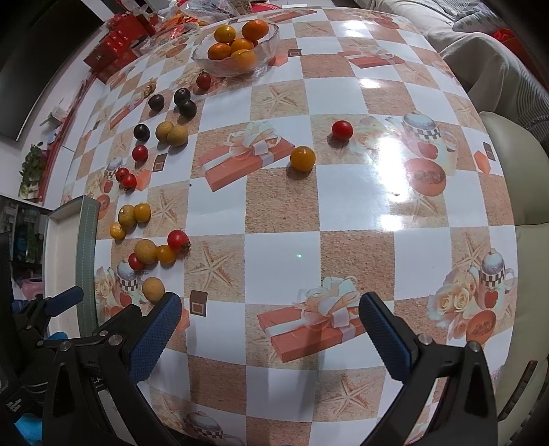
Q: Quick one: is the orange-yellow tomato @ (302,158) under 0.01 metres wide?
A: no
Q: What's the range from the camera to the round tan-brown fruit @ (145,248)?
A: about 0.191 metres
